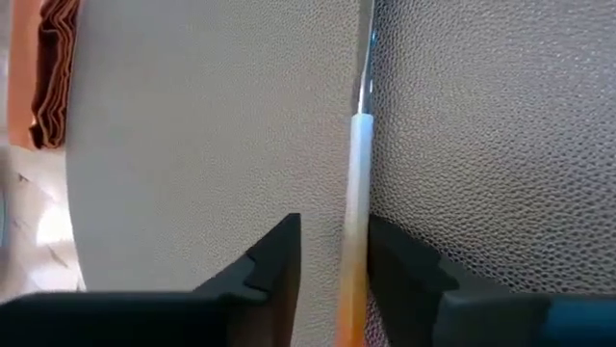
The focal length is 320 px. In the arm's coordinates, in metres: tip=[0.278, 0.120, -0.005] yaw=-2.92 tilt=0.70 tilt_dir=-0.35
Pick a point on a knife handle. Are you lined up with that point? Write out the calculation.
Knife handle: pixel (353, 242)
Spot straight below the gripper: (348, 223)
Gap right in the picture ≈ 0.010 m
Gap up in the picture ≈ -0.003 m
Picture right, in the arm's axes = (cos(yaw), sin(yaw)) = (cos(-2.92), sin(-2.92)) = (-0.976, -0.220)
Picture up, in the arm's axes = (-sin(yaw), cos(yaw)) = (0.220, -0.976)
Move = gap right * picture right + gap up * picture up = 0.010 * (-0.976, -0.220) + (-0.003) * (0.220, -0.976) = (-0.010, 0.001) m
New position = tip + move = (0.278, 0.120) + (-0.010, 0.001) = (0.268, 0.121) m
Length of the move = sqrt((-0.010)^2 + 0.001^2) = 0.010 m
Lined up (within 0.02 m)? 0.010 < 0.02, so yes
